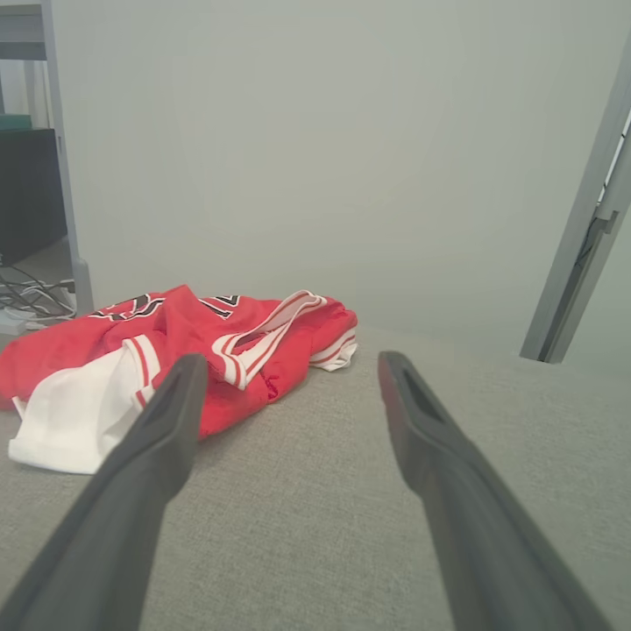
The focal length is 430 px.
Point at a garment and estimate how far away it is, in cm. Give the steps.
Location: (79, 373)
Endpoints: (20, 414), (349, 310)
Size in the image = sqrt((349 - 20)^2 + (414 - 310)^2) = 345 px
Actual size: about 27.1 cm
Depth = focal length * actual size / size in the image = 430 * 27.1 / 345 = 33.8 cm
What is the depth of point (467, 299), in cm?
72.0
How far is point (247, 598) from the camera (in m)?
0.206
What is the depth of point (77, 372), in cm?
31.2
